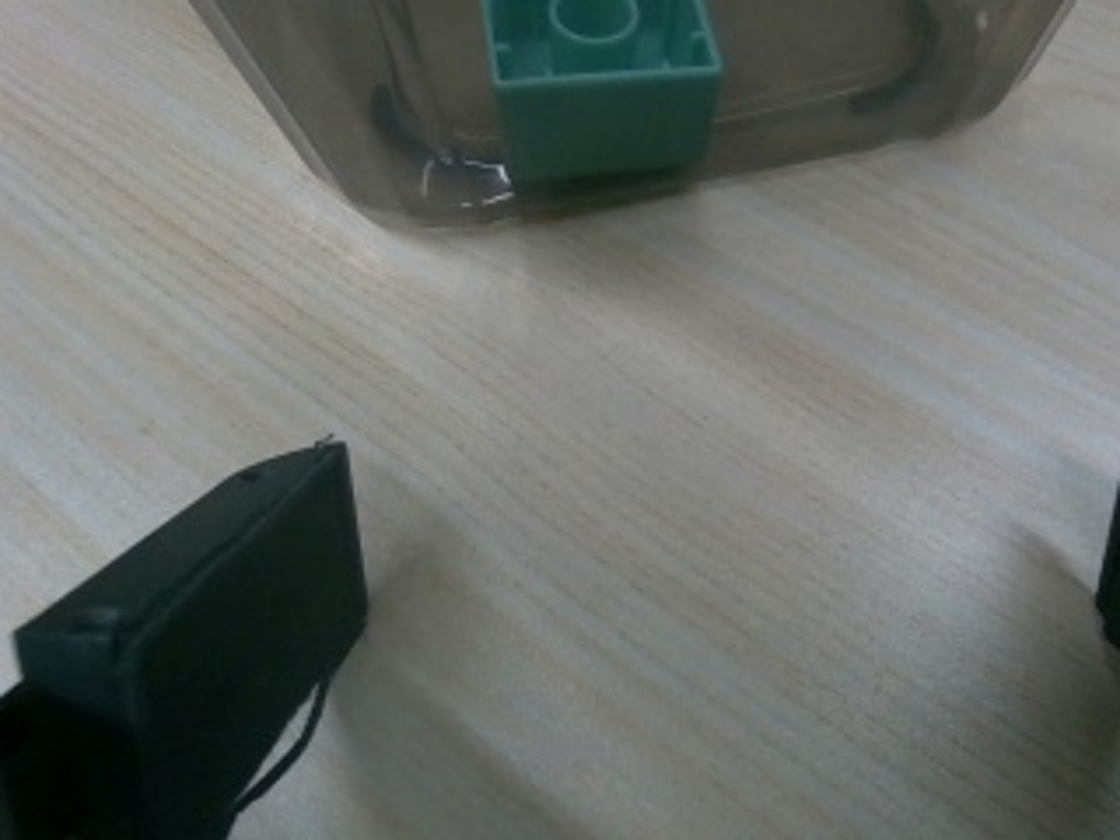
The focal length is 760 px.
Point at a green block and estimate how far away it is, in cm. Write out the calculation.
Pixel: (607, 64)
Edge pixels: (498, 91), (715, 91)
Span in pixels = 715 - 498 = 217 px
Real span ≈ 3.0 cm
Depth = focal length * real span / span in pixels = 760 * 3.0 / 217 = 10.5 cm
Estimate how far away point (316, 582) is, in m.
0.074
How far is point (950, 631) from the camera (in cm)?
9.5
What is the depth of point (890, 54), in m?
0.141
